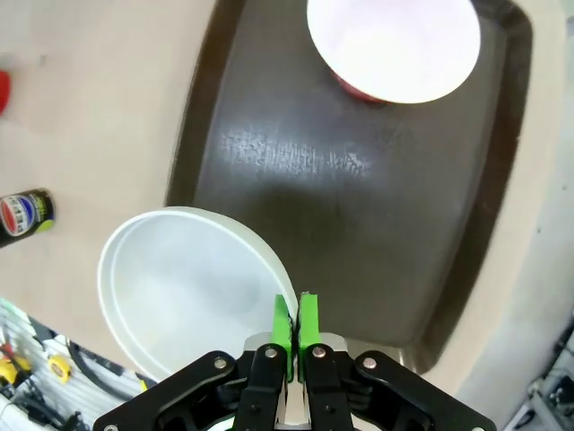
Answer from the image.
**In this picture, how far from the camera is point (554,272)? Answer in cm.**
119.9

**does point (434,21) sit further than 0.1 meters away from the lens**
yes

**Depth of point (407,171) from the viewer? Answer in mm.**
270

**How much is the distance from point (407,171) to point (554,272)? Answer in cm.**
152.3

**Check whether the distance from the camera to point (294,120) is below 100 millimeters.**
no

